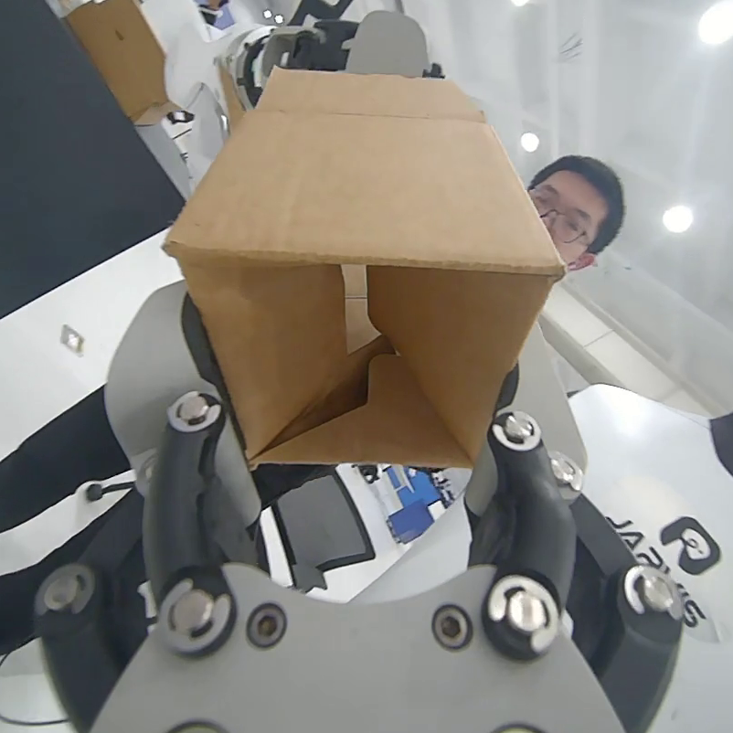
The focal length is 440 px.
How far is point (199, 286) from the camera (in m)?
0.088
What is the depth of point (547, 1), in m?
3.662
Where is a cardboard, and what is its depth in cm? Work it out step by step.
Location: (111, 27)
Edges: (102, 74), (158, 39)
Apparent size = sqrt((158 - 102)**2 + (74 - 39)**2) = 66 px
Physical size ~ 12.8 cm
Distance from the camera = focal length * physical size / apparent size = 440 * 12.8 / 66 = 85.3 cm
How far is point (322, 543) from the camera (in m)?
1.716
